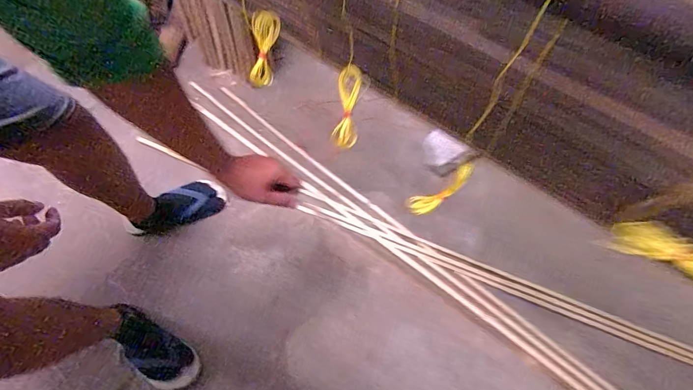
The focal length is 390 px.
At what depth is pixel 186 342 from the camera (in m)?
0.964

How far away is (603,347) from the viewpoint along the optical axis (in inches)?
35.98

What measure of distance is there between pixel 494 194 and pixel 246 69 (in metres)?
0.811

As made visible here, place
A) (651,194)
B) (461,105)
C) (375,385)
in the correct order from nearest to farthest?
(651,194), (461,105), (375,385)

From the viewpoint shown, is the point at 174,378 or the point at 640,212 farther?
the point at 174,378

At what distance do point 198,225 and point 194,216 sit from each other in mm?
27

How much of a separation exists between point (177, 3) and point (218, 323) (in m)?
0.884

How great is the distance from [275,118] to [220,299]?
22.02 inches

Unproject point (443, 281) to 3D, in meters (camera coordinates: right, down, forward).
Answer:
(0.248, 0.222, 0.998)

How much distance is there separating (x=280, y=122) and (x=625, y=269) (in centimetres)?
99.6

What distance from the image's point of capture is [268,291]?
101.0 centimetres

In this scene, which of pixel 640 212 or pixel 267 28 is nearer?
pixel 640 212

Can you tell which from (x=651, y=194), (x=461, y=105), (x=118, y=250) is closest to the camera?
(x=651, y=194)

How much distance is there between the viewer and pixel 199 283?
101.6 cm

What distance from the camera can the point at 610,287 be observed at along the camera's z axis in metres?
0.930

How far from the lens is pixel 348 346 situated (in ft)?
3.119

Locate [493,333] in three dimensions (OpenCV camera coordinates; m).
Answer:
(0.356, 0.335, 0.944)

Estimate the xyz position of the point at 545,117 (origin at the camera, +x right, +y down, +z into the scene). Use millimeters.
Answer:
(213, -83, 418)

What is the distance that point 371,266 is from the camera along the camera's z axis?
1.012 metres

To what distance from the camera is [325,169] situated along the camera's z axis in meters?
1.116

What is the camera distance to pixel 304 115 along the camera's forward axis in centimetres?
120.0

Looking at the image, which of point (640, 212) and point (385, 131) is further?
point (385, 131)

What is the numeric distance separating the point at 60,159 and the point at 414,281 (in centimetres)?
78.8
